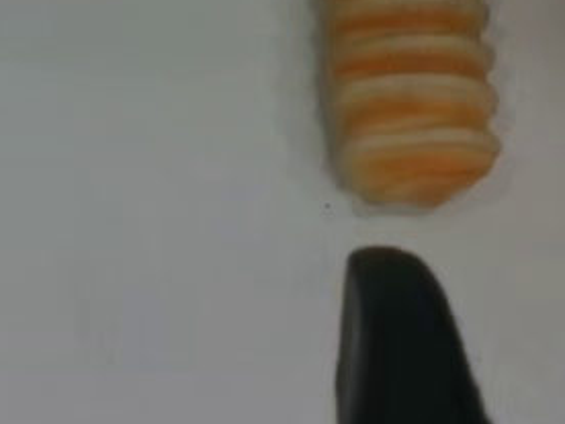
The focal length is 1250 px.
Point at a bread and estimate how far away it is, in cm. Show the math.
Position in the image: (406, 56)
Edge pixels: (324, 34), (484, 26)
Apparent size = √((484 - 324)² + (34 - 26)²) = 160 px
Real size ≈ 6.0 cm
Depth = focal length · real size / apparent size = 1250 · 6.0 / 160 = 46.9 cm
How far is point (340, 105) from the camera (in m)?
0.476
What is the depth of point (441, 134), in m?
0.458
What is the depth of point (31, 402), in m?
0.459
